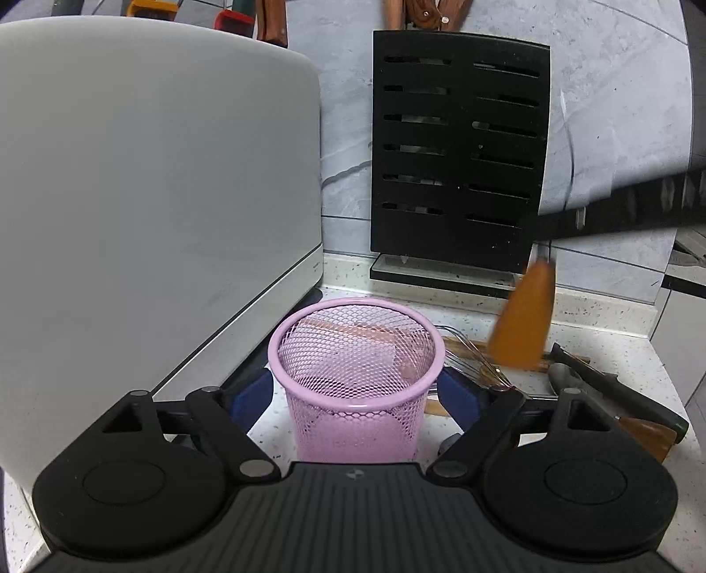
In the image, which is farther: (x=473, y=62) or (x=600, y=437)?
(x=473, y=62)

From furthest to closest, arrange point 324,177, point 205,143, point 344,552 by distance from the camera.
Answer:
point 324,177 > point 205,143 > point 344,552

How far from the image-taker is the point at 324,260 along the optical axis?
1.334 ft

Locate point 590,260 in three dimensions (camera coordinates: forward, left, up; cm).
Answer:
(31.3, -27.2, 4.4)

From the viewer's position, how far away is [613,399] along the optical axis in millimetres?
226

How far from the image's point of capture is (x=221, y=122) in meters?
0.180

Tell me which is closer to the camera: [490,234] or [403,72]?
[403,72]

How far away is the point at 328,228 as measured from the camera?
396 mm

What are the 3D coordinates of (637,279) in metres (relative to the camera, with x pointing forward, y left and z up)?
(0.297, -0.346, 0.024)

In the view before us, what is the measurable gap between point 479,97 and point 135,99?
0.849ft

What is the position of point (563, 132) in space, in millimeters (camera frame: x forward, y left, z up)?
(261, -215, 173)

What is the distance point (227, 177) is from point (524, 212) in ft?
0.825

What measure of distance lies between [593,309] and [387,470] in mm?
382

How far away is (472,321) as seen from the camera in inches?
14.00

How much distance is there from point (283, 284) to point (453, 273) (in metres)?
0.186

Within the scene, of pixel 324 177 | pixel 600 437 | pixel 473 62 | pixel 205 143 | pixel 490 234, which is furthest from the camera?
pixel 324 177

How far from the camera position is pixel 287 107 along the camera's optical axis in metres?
0.252

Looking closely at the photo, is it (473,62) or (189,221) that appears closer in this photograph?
(189,221)

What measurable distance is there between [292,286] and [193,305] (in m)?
0.143

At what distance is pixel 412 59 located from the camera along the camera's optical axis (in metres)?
0.235

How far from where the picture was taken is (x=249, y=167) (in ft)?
0.736

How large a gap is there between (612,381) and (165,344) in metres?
0.361

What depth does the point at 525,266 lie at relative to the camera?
0.961 feet
